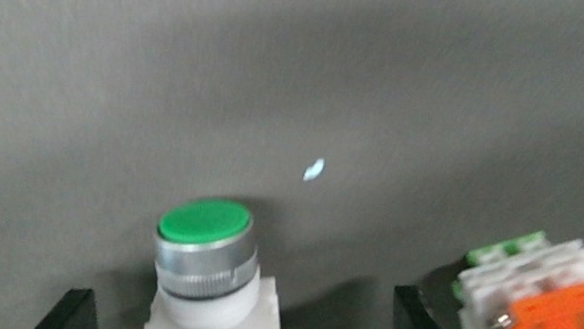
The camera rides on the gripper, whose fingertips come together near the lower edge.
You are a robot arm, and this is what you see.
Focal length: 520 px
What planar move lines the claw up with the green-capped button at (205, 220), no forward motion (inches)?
0.4 inches to the left and 1.6 inches up

